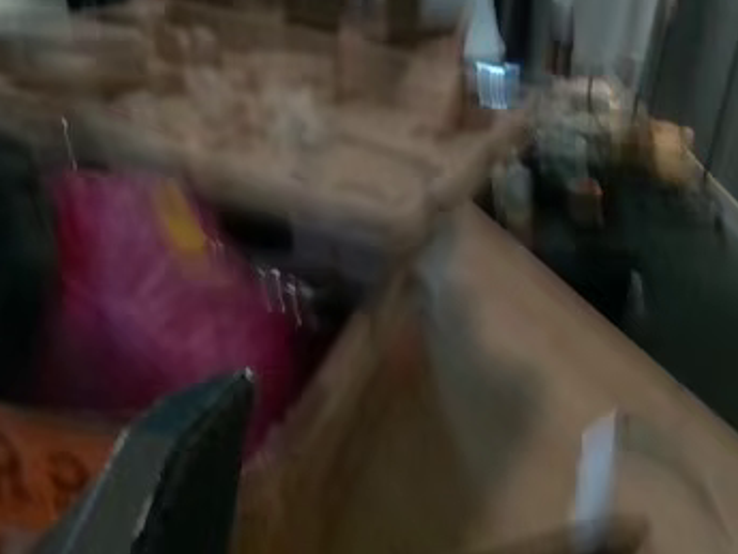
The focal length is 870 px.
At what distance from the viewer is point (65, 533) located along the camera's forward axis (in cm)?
7.6

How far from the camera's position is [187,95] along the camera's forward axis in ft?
1.810

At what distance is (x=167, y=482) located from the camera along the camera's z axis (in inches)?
3.16

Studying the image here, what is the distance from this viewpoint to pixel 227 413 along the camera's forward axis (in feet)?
0.317
